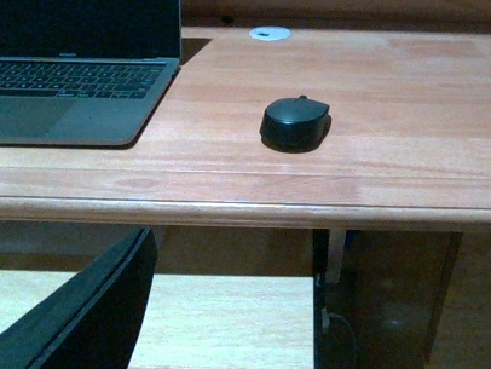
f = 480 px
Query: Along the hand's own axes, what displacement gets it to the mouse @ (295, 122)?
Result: Left by 1.3 cm, then down by 13.8 cm, then forward by 30.3 cm.
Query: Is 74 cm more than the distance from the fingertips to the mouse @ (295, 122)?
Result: Yes.
